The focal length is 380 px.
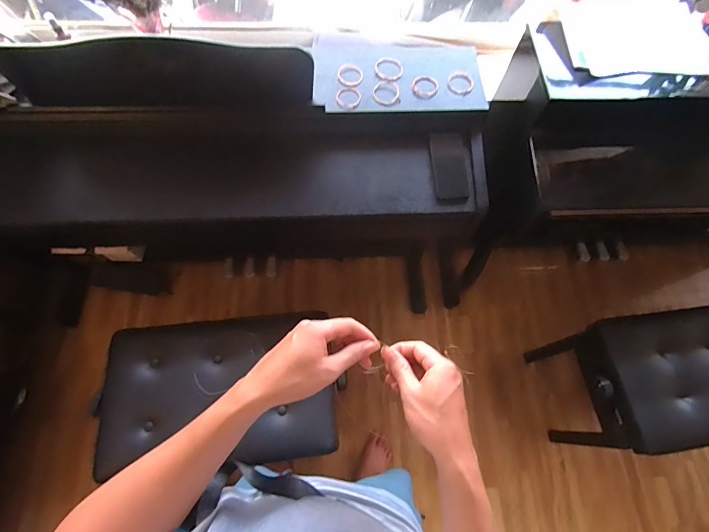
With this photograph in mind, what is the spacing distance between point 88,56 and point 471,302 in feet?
5.100

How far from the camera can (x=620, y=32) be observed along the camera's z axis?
88.4 centimetres

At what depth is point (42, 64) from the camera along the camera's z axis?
2.653 ft

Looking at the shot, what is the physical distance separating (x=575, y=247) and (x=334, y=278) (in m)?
1.116

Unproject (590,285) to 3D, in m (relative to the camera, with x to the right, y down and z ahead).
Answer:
(1.142, 0.093, 1.826)

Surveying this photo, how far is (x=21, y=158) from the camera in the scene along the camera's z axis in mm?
1063

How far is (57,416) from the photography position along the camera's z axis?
139.6 cm

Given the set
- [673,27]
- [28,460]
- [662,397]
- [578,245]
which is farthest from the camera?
[578,245]

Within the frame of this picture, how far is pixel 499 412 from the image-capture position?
1456 mm

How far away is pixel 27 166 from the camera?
1097mm

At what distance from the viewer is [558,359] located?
1495 millimetres

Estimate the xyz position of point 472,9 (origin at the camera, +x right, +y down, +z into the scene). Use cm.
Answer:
(56.3, -121.9, 179.7)

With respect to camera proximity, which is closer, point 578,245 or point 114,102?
point 114,102

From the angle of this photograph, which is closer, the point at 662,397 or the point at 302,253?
the point at 662,397

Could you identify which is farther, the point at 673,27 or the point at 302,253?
the point at 302,253

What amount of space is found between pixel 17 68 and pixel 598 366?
5.303 feet

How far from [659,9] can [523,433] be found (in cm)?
138.1

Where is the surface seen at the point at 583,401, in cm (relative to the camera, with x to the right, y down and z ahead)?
(85.9, 51.0, 141.8)

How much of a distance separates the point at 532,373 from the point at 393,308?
626mm

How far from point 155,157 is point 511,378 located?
57.05 inches

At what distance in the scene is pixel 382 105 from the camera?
87.1 cm

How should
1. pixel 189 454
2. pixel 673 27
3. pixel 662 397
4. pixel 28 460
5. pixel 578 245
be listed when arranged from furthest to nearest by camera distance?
pixel 578 245, pixel 28 460, pixel 662 397, pixel 673 27, pixel 189 454

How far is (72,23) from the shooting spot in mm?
1188
